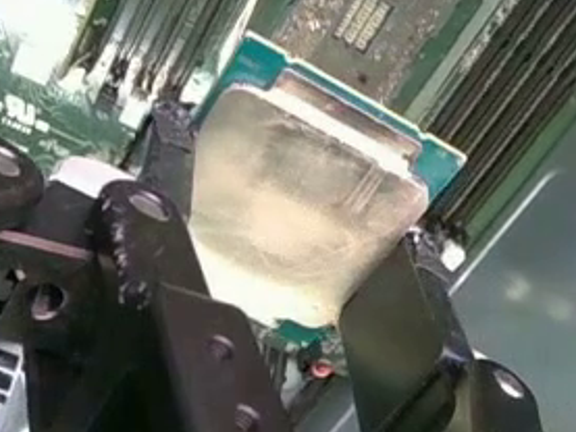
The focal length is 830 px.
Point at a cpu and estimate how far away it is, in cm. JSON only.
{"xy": [300, 200], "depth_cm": 14.4}
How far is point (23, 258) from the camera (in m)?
0.102
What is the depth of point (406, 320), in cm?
13.8
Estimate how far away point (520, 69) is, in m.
0.291
